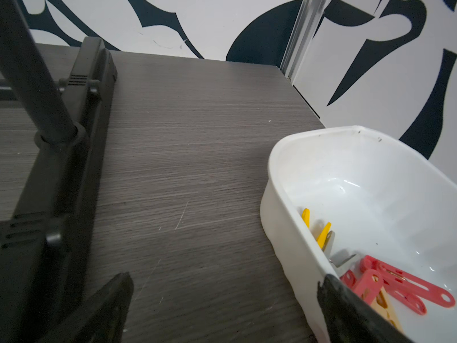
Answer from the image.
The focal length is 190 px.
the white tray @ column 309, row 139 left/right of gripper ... Right.
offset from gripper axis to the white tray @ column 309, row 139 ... 7.0 cm right, 3.4 cm up.
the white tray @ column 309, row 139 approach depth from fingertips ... 11.0 cm.
